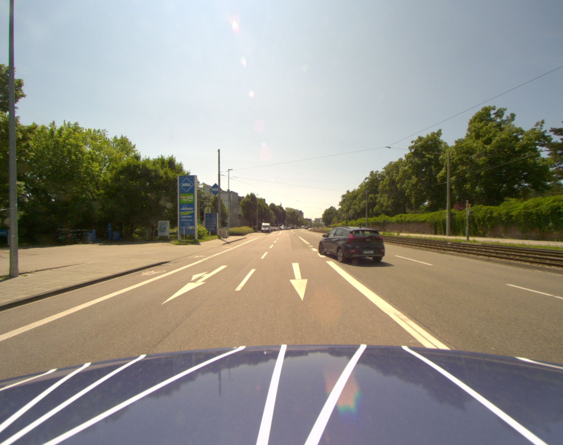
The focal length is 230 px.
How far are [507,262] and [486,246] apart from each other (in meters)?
8.97

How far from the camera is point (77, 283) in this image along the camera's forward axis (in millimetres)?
7544

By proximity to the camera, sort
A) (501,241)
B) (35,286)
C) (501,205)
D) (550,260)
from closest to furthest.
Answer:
(35,286)
(550,260)
(501,241)
(501,205)

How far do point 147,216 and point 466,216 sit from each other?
3722 cm

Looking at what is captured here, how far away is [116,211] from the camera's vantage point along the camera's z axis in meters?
26.3

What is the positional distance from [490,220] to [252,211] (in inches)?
1925

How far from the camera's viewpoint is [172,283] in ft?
25.2

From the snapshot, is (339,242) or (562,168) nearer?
(339,242)

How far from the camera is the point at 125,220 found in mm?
28945

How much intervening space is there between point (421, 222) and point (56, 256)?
4042cm

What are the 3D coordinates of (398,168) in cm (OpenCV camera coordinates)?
(2475, -1133, 4983)

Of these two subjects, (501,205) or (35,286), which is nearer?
(35,286)

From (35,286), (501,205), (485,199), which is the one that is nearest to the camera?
(35,286)

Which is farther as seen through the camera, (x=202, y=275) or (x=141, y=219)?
(x=141, y=219)

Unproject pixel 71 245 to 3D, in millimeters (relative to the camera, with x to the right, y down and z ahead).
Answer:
(-21330, 2340, 24082)

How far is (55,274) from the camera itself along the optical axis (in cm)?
853

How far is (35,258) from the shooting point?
13.5m

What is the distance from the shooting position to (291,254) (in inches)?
555

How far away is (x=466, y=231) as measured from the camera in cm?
2649

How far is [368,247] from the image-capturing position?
876cm

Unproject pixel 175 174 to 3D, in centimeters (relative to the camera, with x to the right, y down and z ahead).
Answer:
(-1288, -585, 2896)

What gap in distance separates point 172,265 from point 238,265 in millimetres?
3827

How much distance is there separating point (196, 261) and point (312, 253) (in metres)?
6.67
